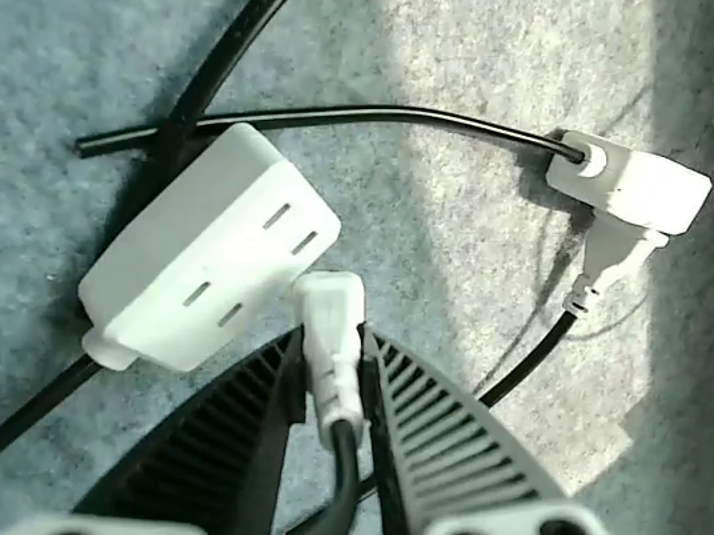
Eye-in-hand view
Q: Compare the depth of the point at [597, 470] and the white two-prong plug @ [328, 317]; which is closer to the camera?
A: The white two-prong plug @ [328, 317], it seems.
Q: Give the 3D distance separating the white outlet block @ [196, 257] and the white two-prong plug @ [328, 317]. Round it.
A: Close to 0.03 metres.
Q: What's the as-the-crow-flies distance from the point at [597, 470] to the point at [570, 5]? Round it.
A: Straight line: 0.24 metres.
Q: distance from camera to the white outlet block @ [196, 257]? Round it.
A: About 0.12 metres.
